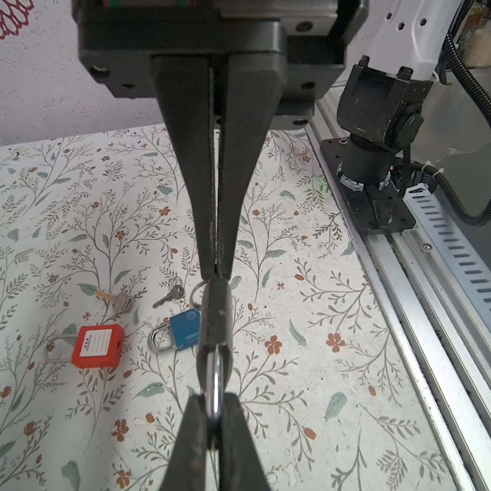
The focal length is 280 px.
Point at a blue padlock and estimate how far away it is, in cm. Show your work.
Location: (182, 325)
Opposite edges: (170, 318), (182, 349)
Apparent size = sqrt((182 - 170)^2 + (349 - 318)^2) = 33 px
Real size: about 3.5 cm
Depth = focal length * real size / apparent size = 280 * 3.5 / 33 = 29.7 cm
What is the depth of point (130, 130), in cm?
60.5
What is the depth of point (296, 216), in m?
0.404
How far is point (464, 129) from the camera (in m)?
0.471
